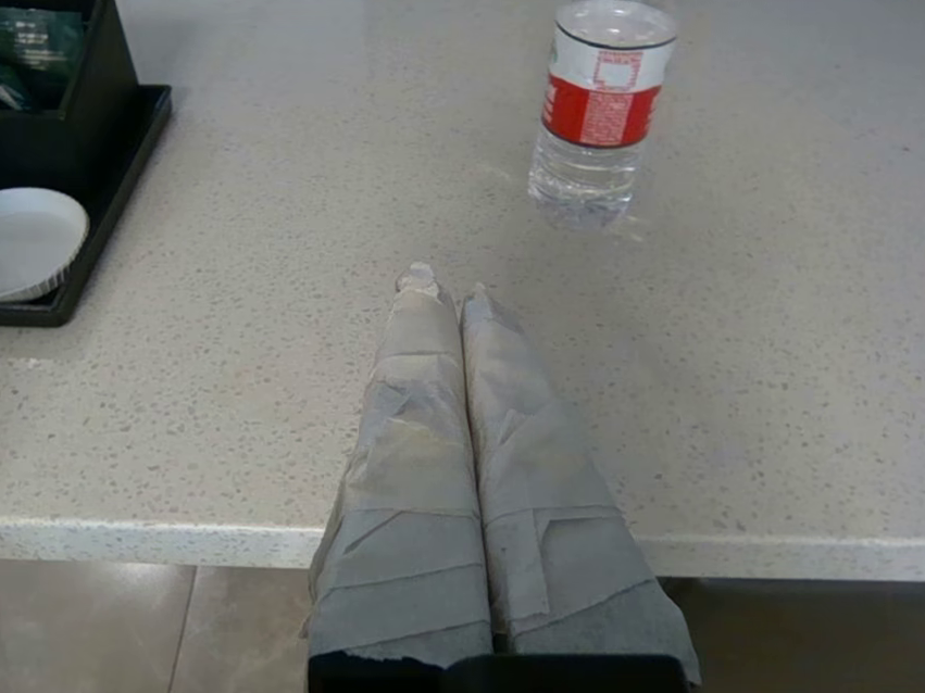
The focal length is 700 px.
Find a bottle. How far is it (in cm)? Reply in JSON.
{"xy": [617, 23], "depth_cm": 36.4}
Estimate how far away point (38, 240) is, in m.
0.422
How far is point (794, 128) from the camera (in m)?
0.519
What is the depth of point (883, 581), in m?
0.322
